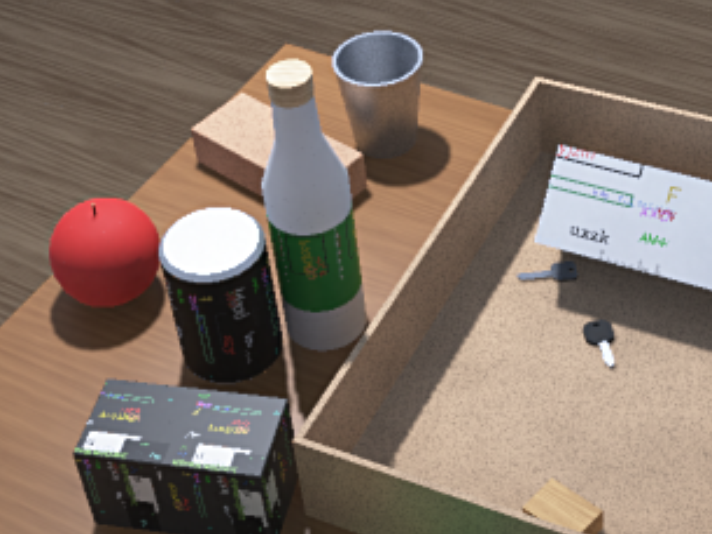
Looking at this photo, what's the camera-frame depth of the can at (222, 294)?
112.2 cm

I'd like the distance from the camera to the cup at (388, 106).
130.4 cm

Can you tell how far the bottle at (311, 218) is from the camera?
111.2 cm

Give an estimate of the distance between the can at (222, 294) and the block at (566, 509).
27.0 cm

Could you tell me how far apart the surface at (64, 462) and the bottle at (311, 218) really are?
24.3 cm

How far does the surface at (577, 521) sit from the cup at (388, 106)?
40.3 cm

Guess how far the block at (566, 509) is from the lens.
105.4 cm

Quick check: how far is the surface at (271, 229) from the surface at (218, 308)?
6.6 cm

